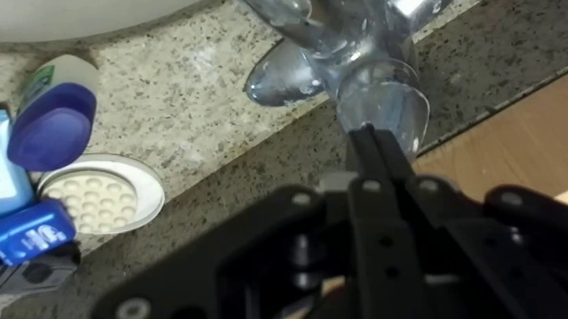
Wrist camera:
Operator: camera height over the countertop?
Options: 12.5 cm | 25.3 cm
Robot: 25.3 cm
